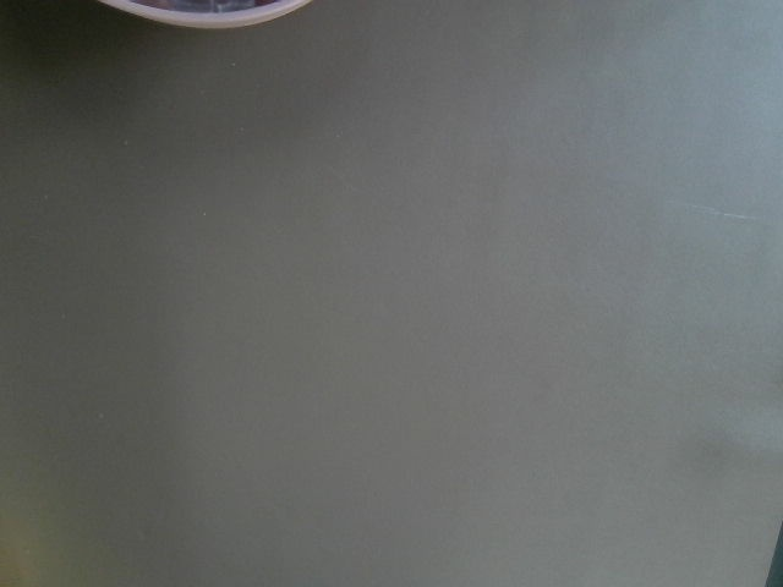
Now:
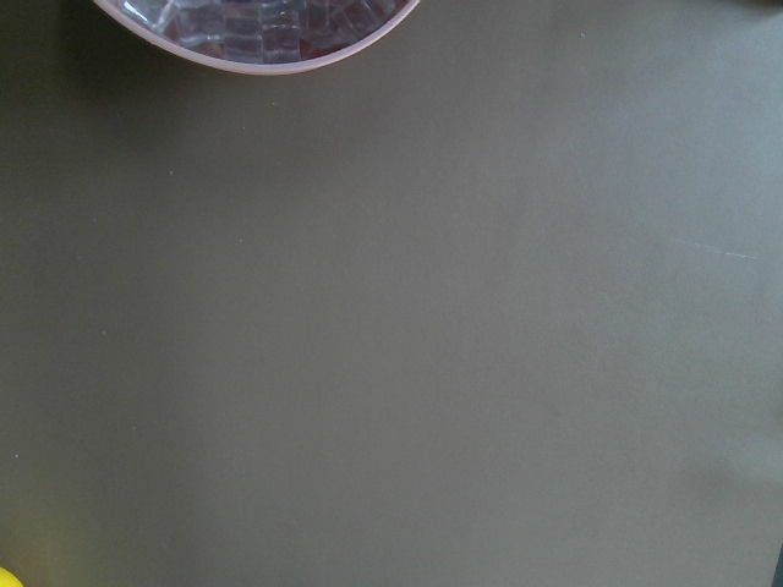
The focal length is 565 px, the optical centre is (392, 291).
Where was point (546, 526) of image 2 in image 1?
[538, 504]
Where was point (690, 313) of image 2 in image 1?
[686, 279]
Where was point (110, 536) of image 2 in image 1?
[81, 529]
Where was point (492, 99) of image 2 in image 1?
[470, 53]
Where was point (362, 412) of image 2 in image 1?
[342, 392]
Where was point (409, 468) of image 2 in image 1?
[393, 449]
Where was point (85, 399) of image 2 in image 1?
[45, 387]
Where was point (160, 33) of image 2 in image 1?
out of view
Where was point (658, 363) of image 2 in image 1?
[653, 332]
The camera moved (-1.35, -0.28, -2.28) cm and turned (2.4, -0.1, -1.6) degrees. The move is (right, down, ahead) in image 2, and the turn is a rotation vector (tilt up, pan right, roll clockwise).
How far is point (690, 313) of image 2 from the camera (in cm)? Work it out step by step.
Same point in image 1: (686, 279)
Lens distortion: small
Without the rotation = (686, 279) rotated by (-2.4, 0.1, 1.6) degrees = (687, 311)
Disparity in x = 687 - 690 = -3 px, too small to triangulate
Depth ≈ 42.9 cm
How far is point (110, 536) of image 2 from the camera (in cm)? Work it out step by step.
Same point in image 1: (81, 529)
Lens distortion: small
Without the rotation = (81, 529) rotated by (-2.4, 0.1, 1.6) degrees = (70, 548)
Disparity in x = 70 - 110 = -40 px
Pixels from centre = 70 - 392 = -322 px
Depth = (focal length * move right - pixels from centre * move ahead) / disparity = (565 * (-1.35) - (-322) * (-2.28)) / (-40) = (-762.75 - 734.16) / (-40) = -1496.91 / (-40) = 37.4 cm
